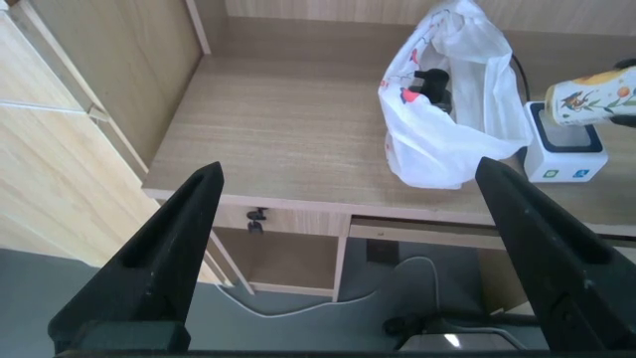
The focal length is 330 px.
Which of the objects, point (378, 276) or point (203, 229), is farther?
point (378, 276)

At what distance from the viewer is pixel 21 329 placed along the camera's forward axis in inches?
41.69

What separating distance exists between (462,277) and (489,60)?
2.720 feet

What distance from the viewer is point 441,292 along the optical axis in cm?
111.8

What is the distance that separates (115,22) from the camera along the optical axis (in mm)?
440

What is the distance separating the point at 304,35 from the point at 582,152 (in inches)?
21.79

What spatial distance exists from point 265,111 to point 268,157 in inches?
4.12

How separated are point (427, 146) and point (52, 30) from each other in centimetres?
45.7

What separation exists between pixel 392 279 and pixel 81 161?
95.6 centimetres

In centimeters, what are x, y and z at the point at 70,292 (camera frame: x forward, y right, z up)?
(112.8, -86.5, -37.2)

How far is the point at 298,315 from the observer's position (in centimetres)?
108.1

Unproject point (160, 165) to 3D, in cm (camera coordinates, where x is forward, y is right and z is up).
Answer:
(51.1, -24.8, 3.1)

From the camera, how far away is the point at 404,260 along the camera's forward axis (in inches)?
46.38

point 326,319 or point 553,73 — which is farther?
point 326,319

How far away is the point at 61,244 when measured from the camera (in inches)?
37.76

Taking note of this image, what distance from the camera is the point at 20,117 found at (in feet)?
1.488

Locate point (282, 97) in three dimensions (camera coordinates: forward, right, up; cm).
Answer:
(60.3, -6.7, 16.0)

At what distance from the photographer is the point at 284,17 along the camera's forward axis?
2.435 feet

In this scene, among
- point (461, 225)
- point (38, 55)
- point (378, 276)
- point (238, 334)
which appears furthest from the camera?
point (378, 276)

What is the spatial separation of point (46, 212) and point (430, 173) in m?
0.842

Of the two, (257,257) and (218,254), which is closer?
(218,254)

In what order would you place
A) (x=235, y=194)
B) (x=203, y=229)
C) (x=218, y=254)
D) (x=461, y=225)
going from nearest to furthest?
(x=203, y=229) < (x=235, y=194) < (x=461, y=225) < (x=218, y=254)

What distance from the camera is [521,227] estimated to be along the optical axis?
10.3cm
